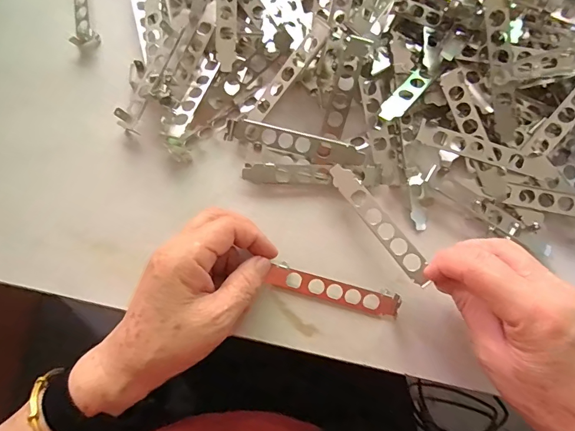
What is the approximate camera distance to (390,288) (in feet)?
1.08

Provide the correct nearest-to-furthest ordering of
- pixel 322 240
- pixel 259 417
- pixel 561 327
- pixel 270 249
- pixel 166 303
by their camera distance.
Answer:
pixel 561 327 → pixel 166 303 → pixel 270 249 → pixel 322 240 → pixel 259 417

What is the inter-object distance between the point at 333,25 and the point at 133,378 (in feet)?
1.06

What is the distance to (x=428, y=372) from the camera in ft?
1.04

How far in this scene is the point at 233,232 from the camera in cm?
29.1

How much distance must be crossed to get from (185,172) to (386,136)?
0.599 feet

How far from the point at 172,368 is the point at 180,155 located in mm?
180

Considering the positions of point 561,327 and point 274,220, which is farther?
point 274,220

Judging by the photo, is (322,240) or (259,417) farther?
(259,417)

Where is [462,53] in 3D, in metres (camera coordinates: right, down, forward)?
(0.152, -0.140, 0.336)

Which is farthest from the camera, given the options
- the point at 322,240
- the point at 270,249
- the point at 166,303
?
the point at 322,240

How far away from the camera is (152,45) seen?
36.2 cm

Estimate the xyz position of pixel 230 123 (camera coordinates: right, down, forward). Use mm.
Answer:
(-50, -80, 347)

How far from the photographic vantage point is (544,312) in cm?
21.5

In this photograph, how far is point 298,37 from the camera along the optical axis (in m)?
0.34

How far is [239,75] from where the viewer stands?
1.173ft

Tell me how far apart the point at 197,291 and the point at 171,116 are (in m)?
0.16

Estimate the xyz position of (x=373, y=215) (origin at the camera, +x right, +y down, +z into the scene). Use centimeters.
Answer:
(7.0, 0.0, 31.6)

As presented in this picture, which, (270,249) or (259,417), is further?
(259,417)

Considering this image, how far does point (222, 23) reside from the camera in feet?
1.18

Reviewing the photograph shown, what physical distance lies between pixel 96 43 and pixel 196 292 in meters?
0.27

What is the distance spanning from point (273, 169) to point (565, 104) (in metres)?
0.25

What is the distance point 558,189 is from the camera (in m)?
0.33
